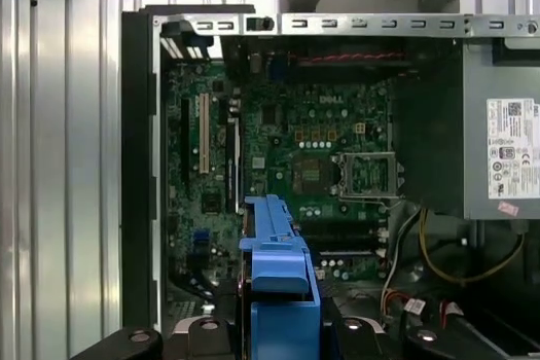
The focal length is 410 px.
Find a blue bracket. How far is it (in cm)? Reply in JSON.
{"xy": [285, 326], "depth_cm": 12.5}
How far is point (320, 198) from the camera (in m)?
0.45
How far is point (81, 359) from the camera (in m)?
0.10
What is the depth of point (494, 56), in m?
0.31
